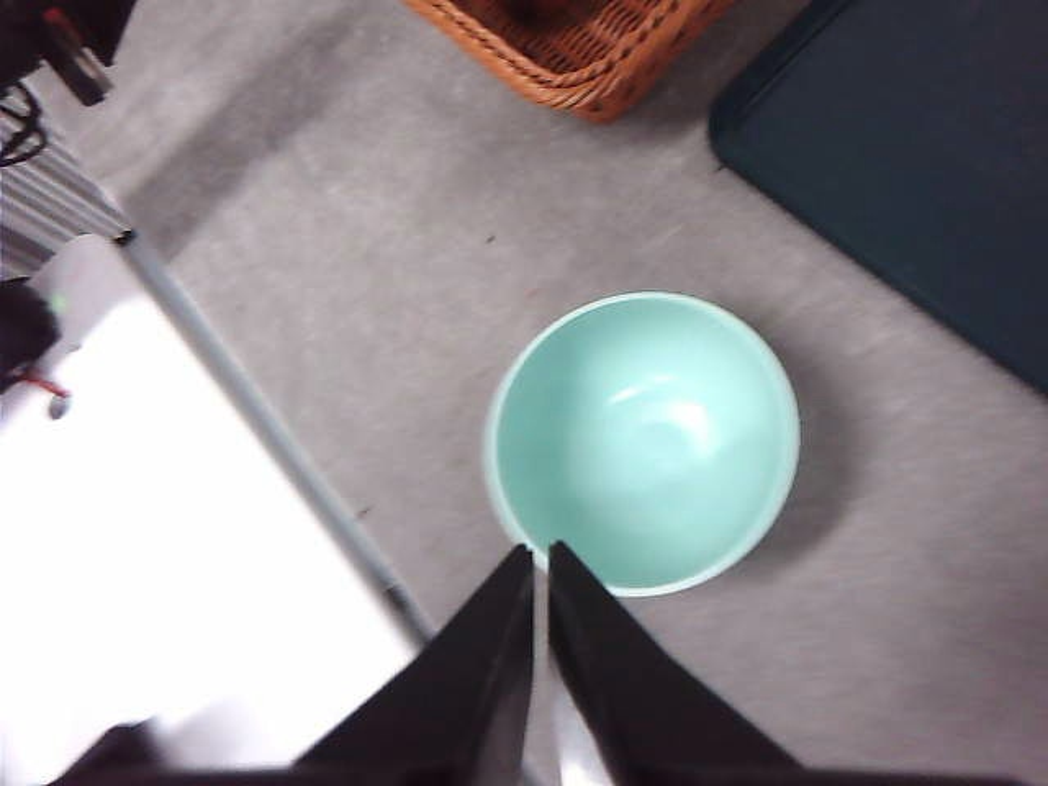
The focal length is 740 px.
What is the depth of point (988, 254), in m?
0.315
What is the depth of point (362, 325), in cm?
40.7
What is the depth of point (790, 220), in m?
0.350
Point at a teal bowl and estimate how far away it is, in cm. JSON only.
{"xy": [642, 441], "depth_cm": 33.2}
